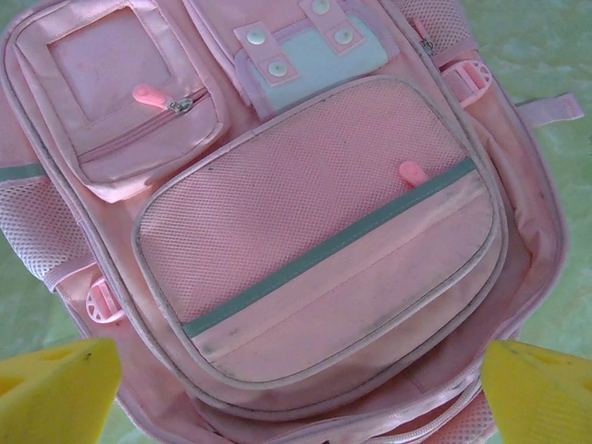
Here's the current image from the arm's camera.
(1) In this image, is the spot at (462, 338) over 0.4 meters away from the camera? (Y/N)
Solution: N
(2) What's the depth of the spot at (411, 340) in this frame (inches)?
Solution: Close to 8.9 inches.
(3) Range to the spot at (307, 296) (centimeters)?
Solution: That's 22.1 centimeters.
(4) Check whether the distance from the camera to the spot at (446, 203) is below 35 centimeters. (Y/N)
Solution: Y
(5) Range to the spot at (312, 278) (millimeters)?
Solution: Its depth is about 223 millimeters.
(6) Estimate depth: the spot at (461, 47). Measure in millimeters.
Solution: About 290 millimeters.
